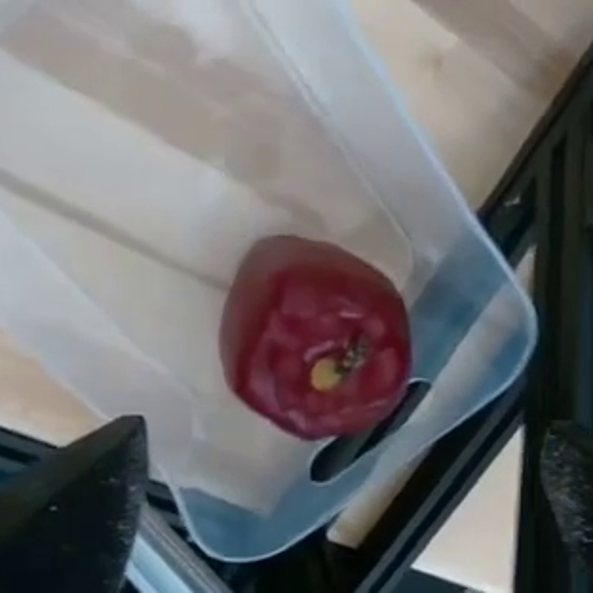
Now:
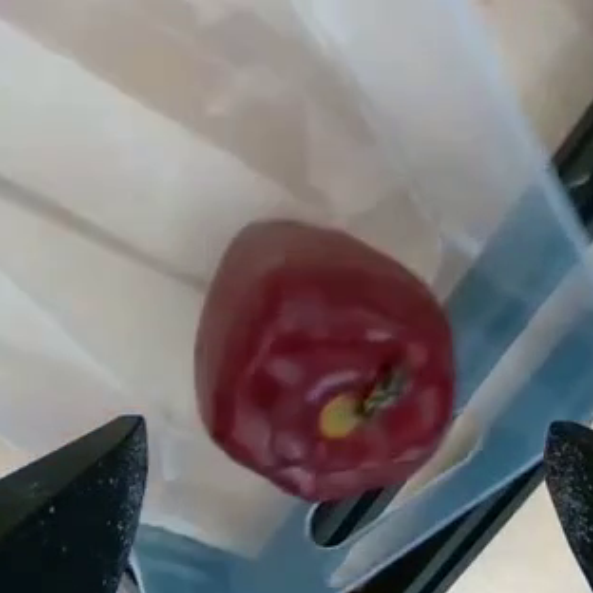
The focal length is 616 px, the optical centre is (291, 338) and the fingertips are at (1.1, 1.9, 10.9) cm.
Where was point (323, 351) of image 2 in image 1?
[312, 327]
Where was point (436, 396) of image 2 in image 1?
[394, 359]
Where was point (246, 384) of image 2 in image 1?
[258, 352]
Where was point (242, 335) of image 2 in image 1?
[255, 318]
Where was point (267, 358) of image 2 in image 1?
[273, 333]
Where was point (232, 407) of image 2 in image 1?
[248, 369]
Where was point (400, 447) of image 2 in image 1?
[368, 397]
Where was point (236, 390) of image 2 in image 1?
[251, 357]
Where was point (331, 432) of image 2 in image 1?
[319, 385]
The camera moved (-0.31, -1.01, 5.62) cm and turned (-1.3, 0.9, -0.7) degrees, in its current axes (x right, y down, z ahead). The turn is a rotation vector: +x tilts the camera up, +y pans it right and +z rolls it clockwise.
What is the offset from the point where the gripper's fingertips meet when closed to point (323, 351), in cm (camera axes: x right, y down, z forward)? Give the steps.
Same point in image 1: (312, 327)
Lens distortion: small
Corrected for the turn = (312, 327) rotated by (1.3, -0.9, 0.7) degrees = (303, 313)
Disparity in y = 313 - 351 = -38 px
Pixels from centre = 313 - 338 = -25 px
Depth = (focal length × move down - pixels from centre × move ahead) / disparity = (616 × (-1.01) - (-25) × 5.62) / (-38) = (-622.16 - (-140.5)) / (-38) = -481.66 / (-38) = 12.7 cm
Right of the camera = (x - centre x) × depth / focal length = (323 - 291) × 12.7 / 616 = 0.7 cm
Down from the camera = (y - centre y) × depth / focal length = (351 - 338) × 12.7 / 616 = 0.3 cm
From the fingertips = (right, down, depth) - fingertips = (0.7, 0.3, 12.7) - (1.1, 1.9, 10.9) = (-0.4, -1.6, 1.8) cm
Between the fingers? no
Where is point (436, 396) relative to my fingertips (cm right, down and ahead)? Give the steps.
Same point in image 1: (394, 359)
Lens distortion: small
Corrected for the turn = (394, 359) rotated by (1.3, -0.9, 0.7) degrees = (384, 346)
Disparity in x = 384 - 436 = -52 px
Pixels from centre = 384 - 291 = 93 px
Depth = (focal length × move right - pixels from centre × move ahead) / disparity = (616 × (-0.31) - 93 × 5.62) / (-52) = (-190.96 - 522.66) / (-52) = -713.62 / (-52) = 13.7 cm
Right of the camera = (x - centre x) × depth / focal length = (436 - 291) × 13.7 / 616 = 3.2 cm
Down from the camera = (y - centre y) × depth / focal length = (396 - 338) × 13.7 / 616 = 1.3 cm
From the fingertips = (right, down, depth) - fingertips = (3.2, 1.3, 13.7) - (1.1, 1.9, 10.9) = (2.1, -0.6, 2.8) cm
Between the fingers? no
